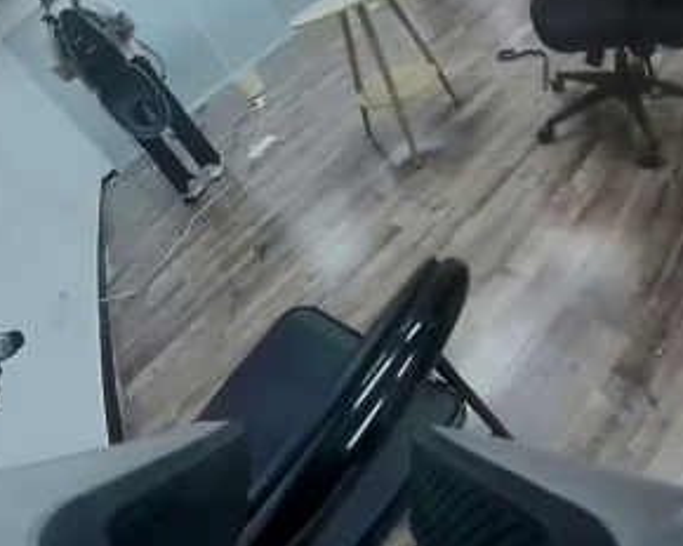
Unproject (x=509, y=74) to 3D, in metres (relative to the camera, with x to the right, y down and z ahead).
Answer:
(0.855, -0.987, 1.551)

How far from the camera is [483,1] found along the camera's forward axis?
2.32 metres

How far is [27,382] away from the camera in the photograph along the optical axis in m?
0.97

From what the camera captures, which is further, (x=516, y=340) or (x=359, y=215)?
(x=359, y=215)

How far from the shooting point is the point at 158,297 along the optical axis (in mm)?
1723

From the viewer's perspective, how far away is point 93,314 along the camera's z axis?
1.71 m

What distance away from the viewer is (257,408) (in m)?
0.58

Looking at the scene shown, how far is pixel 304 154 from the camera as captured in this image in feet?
6.36

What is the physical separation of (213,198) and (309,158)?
2.296 ft

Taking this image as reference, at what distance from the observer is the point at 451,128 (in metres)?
1.49

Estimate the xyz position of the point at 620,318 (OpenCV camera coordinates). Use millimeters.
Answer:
(673, 119, 743)

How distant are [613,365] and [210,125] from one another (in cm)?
360.9

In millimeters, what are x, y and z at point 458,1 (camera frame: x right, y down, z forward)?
(1033, -2336, 2534)

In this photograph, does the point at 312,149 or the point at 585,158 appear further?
the point at 312,149

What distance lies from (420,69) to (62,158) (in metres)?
3.60

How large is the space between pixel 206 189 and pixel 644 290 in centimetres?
235.4

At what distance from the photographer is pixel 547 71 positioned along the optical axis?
1439mm

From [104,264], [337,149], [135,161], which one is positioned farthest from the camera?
[135,161]

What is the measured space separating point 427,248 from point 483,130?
644 millimetres

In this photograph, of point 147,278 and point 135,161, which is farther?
point 135,161

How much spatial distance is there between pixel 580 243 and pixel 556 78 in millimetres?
875

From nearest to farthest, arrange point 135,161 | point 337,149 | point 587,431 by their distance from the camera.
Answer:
point 587,431
point 337,149
point 135,161

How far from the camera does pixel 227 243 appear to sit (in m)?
1.74
